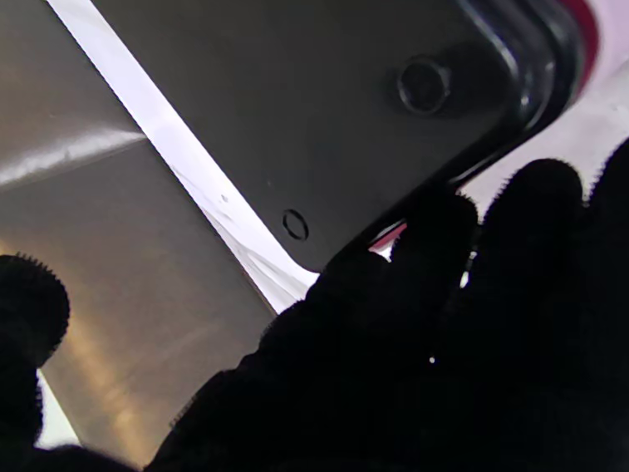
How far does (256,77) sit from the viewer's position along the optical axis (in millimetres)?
144

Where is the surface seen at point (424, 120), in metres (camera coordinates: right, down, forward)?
(0.026, -0.028, 0.112)

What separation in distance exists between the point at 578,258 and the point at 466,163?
32mm

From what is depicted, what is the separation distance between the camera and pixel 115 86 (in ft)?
1.46

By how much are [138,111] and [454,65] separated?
1.299 feet

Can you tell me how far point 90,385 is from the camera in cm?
33.4

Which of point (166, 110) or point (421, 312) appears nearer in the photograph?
point (421, 312)

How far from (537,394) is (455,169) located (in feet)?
0.17

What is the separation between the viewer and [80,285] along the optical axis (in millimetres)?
361

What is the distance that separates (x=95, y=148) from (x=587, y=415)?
0.44 m

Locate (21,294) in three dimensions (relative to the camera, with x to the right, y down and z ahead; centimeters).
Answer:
(-7.0, 1.4, 10.3)

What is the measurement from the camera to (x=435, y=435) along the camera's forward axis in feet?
0.29

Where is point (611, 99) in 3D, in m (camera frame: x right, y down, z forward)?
(0.091, -0.042, 0.146)

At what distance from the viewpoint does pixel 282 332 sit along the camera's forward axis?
12.6 centimetres

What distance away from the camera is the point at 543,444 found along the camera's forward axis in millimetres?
81

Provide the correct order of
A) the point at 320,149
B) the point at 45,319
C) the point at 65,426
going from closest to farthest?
the point at 45,319 < the point at 320,149 < the point at 65,426

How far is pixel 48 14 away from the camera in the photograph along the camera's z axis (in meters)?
0.47

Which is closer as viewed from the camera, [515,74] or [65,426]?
[515,74]

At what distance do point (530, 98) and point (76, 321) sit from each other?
358mm

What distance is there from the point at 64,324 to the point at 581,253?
12.2 centimetres

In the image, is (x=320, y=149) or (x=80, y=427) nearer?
(x=320, y=149)

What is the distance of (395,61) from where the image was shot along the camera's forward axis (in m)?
0.11

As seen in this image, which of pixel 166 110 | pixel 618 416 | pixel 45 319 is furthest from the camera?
pixel 166 110
